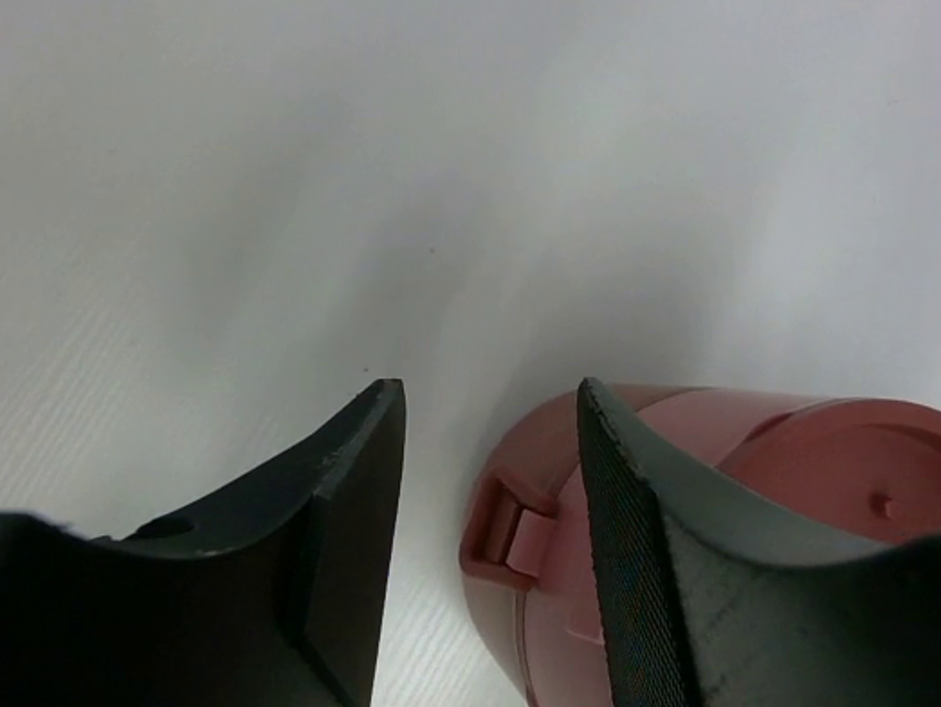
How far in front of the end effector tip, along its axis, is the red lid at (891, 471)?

Close to 0.3 in.

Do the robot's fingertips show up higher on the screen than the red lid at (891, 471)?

Yep.

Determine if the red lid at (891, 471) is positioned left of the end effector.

nope

